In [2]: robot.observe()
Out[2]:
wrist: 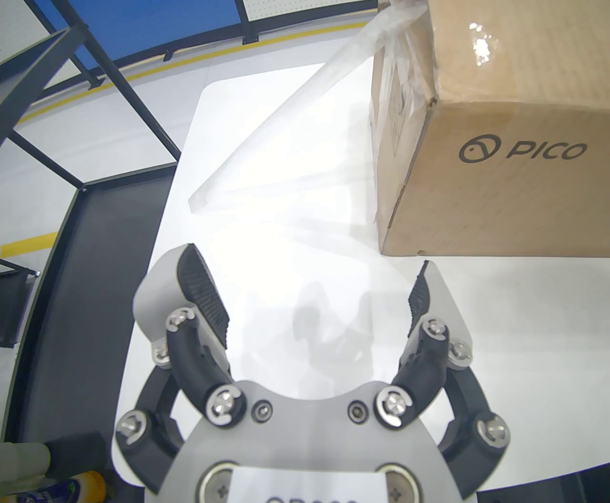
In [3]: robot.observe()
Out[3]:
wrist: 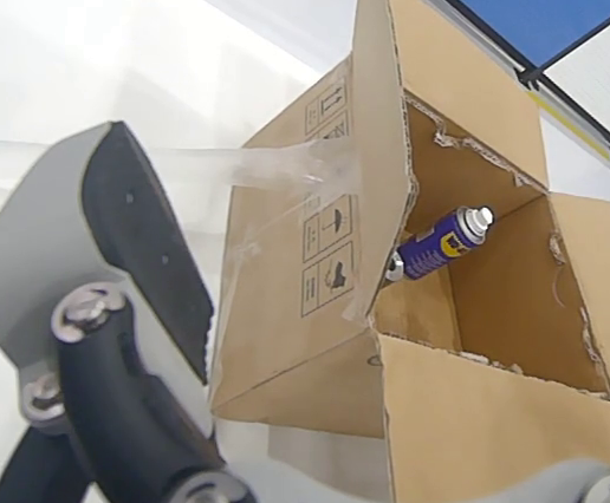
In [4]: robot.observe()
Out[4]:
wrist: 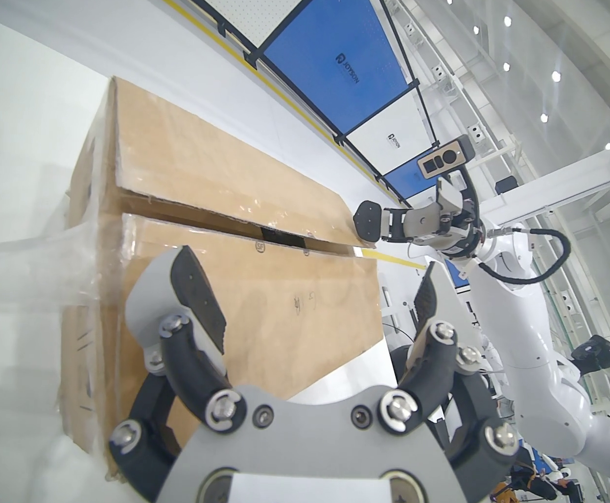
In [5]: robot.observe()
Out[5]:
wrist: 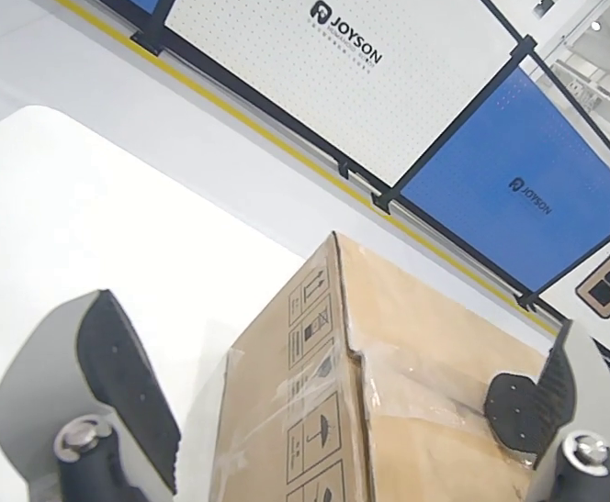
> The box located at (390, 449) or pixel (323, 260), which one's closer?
the box located at (390, 449)
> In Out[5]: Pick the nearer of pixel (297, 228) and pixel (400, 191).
pixel (297, 228)
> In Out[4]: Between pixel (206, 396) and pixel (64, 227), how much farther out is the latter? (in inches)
roughly 6.5 inches
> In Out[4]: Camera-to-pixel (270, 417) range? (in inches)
roughly 2.4 inches
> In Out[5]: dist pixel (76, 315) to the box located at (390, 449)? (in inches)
roughly 6.3 inches
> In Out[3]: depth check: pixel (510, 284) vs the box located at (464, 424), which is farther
pixel (510, 284)
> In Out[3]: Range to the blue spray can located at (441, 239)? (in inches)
roughly 22.1 inches
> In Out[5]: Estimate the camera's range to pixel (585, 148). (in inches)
roughly 101.3 inches
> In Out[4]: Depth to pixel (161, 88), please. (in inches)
roughly 47.5 inches
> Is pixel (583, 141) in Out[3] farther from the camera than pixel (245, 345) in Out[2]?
yes
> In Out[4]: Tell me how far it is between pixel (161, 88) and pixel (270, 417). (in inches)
roughly 64.9 inches
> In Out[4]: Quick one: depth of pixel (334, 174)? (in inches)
roughly 104.5 inches
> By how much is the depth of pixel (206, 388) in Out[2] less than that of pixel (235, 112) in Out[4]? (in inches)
61.5 inches
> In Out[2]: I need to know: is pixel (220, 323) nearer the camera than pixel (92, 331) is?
yes
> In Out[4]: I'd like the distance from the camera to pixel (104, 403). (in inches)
roughly 4.1 inches
